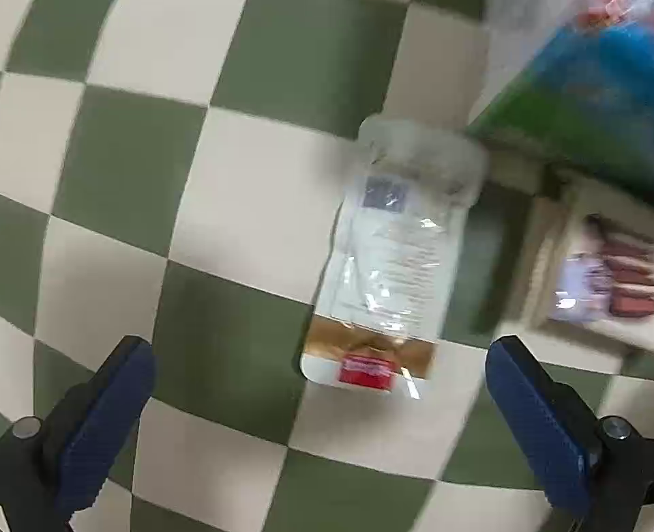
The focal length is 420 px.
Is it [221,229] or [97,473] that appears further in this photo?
[221,229]

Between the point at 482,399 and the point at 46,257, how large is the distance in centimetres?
23.9

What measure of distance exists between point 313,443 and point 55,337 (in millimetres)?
151

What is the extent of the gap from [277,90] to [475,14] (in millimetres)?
105

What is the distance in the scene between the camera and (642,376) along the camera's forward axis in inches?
7.12

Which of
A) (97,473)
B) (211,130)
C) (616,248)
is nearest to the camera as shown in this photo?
(97,473)

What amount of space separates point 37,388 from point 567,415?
26.3cm

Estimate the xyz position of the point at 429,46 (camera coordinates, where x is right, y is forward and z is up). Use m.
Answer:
(0.049, 0.171, 0.100)

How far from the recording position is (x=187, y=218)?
0.186 metres

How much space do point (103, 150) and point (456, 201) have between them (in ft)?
0.572

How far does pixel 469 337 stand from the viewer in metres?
0.183

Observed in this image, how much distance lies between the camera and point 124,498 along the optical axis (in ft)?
0.675

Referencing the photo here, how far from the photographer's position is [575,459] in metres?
0.062

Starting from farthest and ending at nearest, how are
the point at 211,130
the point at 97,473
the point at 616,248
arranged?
the point at 211,130 > the point at 616,248 > the point at 97,473

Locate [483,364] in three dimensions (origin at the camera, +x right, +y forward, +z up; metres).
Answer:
(0.073, 0.185, -0.048)

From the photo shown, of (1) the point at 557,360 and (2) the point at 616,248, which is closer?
(2) the point at 616,248

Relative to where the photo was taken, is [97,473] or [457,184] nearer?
[97,473]

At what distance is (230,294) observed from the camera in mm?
188

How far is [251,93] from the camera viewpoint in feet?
0.586

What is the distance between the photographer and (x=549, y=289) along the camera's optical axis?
16.0cm

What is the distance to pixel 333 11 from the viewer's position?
172 millimetres

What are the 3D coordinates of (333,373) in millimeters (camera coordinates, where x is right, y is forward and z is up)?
(3, 188, -49)

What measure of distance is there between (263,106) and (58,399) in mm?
202
